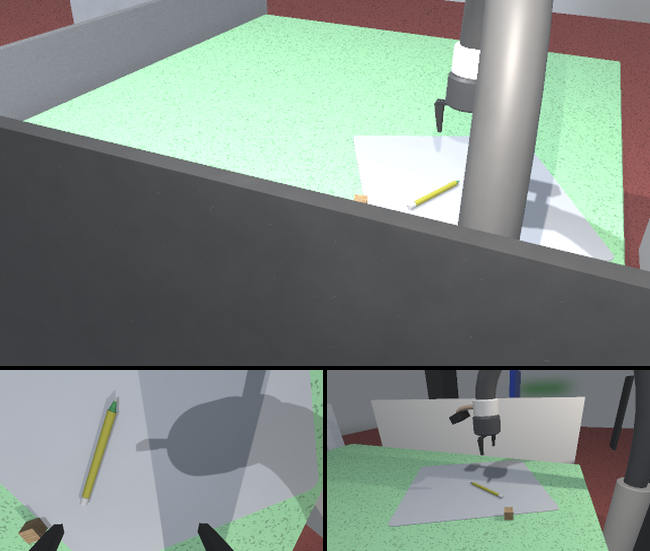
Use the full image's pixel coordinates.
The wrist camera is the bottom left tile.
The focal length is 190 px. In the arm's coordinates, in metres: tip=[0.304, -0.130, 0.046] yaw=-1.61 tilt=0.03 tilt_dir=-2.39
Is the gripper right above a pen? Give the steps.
Pen: pixel (99, 452)
Going straight down, the gripper lands at: (129, 455)
Offset right in the picture: about -0.032 m
Offset up in the picture: about 0.008 m
Picture right, in the arm's axes = (cos(yaw), sin(yaw)) = (cos(-1.61), sin(-1.61)) = (-0.039, -0.999)
Picture up, in the arm's axes = (-sin(yaw), cos(yaw)) = (0.999, -0.039)
Move = offset right * picture right + offset up * picture up = -0.032 * (-0.039, -0.999) + 0.008 * (0.999, -0.039) = (0.009, 0.032) m
New position = tip + move = (0.304, -0.130) + (0.009, 0.032) = (0.313, -0.098) m
Distance to move = sqrt(0.009^2 + 0.032^2) = 0.033 m
Lined up (within 0.02 m)? 0.033 >= 0.02, so no
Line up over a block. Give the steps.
Block: pixel (32, 530)
Going straight down, the gripper lands at: (129, 455)
Offset right in the picture: about -0.125 m
Offset up in the picture: about -0.095 m
Picture right, in the arm's axes = (cos(yaw), sin(yaw)) = (cos(-1.61), sin(-1.61)) = (-0.039, -0.999)
Picture up, in the arm's axes = (-sin(yaw), cos(yaw)) = (0.999, -0.039)
Move = offset right * picture right + offset up * picture up = -0.125 * (-0.039, -0.999) + (-0.095) * (0.999, -0.039) = (-0.090, 0.129) m
New position = tip + move = (0.304, -0.130) + (-0.090, 0.129) = (0.214, -0.001) m
Distance to move = sqrt((-0.090)^2 + 0.129^2) = 0.157 m
Lined up before moving (within 0.02 m)? 0.157 >= 0.02, so no
